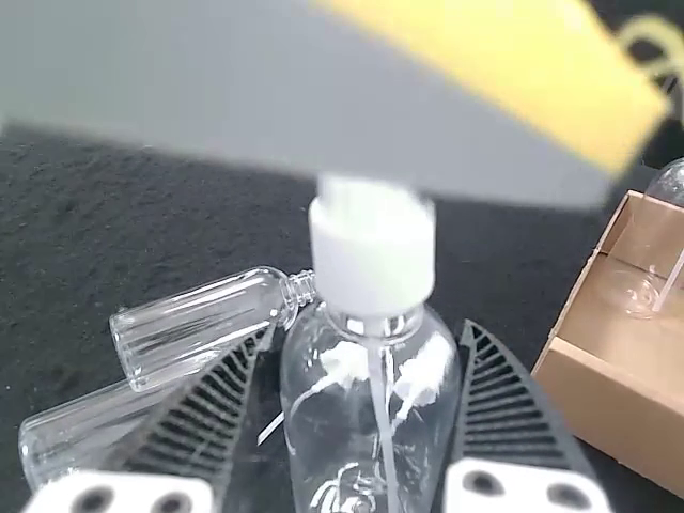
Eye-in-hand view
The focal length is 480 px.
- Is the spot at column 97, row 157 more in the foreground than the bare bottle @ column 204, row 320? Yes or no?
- No
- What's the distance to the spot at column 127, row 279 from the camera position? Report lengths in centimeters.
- Depth: 30.0 cm.
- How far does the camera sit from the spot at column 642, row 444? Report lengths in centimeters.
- Maybe 21.3 cm.
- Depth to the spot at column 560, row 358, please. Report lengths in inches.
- The camera is 8.4 in from the spot at column 560, row 358.
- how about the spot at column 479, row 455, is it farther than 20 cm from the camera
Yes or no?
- No
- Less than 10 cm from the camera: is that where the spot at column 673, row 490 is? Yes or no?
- No
